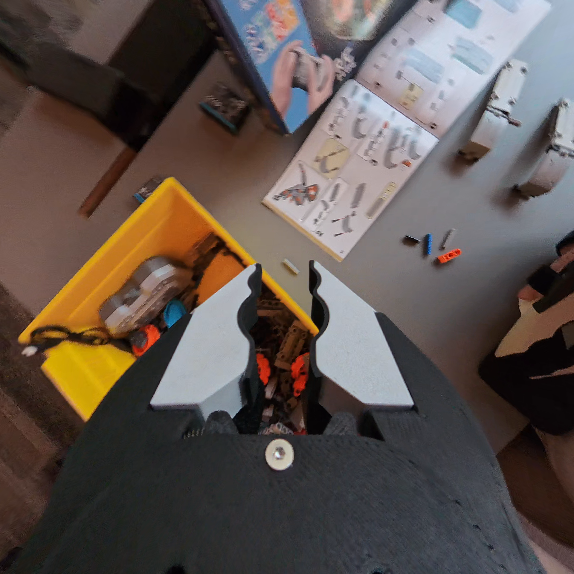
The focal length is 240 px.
closer to camera (the blue box at <288, 62> vs the open instruction booklet at <351, 186>): The blue box
the grey axle at <447, 238> z-depth: 28.2 centimeters
point <372, 227> depth (from camera): 29.3 centimeters
distance camera to point <265, 347>: 28.7 centimeters
